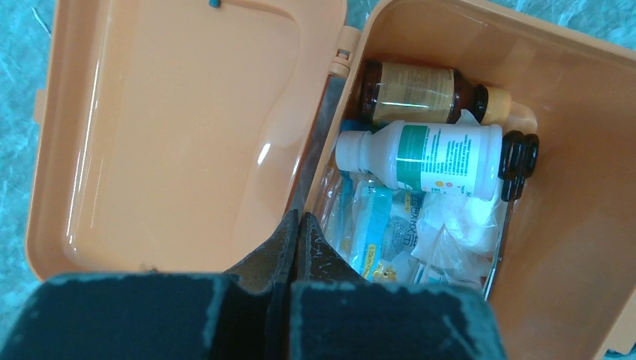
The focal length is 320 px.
Where along the depth axis is the white bottle at (420, 157), counting from the camera? (Unit: centimetres)
Answer:
18.8
Q: distance between the white bottle at (420, 157) and the brown bottle at (420, 93)? (Unit: centimetres)
Answer:
4.7
From where this photo was taken, how far away is the brown bottle at (420, 93)? (Unit: centimetres)
Answer:
20.6
Estimate depth: the surface at (349, 238). (Unit: centimetres)
Answer:
22.2
